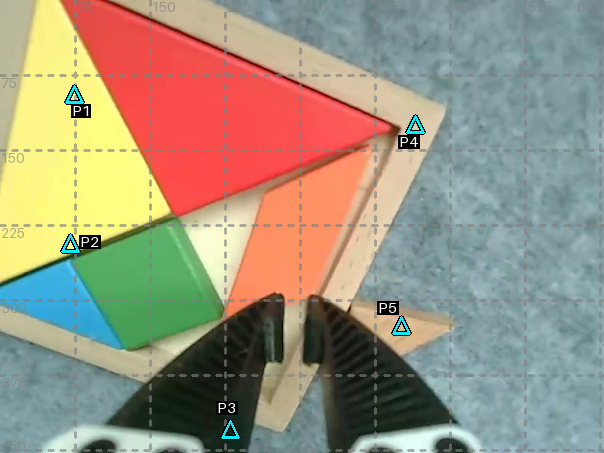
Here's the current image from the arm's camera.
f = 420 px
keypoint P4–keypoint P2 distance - 11.1 centimetres
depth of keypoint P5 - 13.8 centimetres
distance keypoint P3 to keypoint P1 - 10.1 centimetres
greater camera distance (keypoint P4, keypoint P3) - keypoint P4
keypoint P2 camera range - 13.4 centimetres
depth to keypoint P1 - 12.2 centimetres
